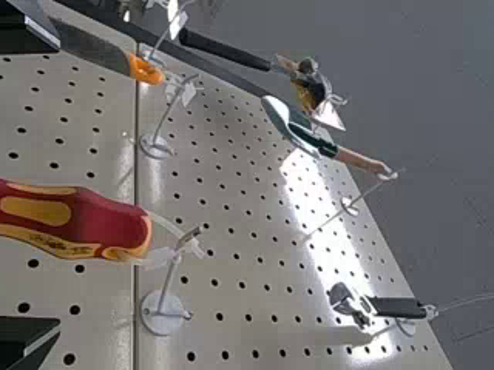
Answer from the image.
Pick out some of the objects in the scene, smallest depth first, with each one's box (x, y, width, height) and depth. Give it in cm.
- metal pegboard hook: [140, 227, 62, 109]; 24.3 cm
- white metal pegboard: [137, 52, 314, 318]; 30.7 cm
- metal pegboard hook: [140, 74, 59, 86]; 35.3 cm
- metal pegboard hook: [341, 168, 65, 49]; 53.8 cm

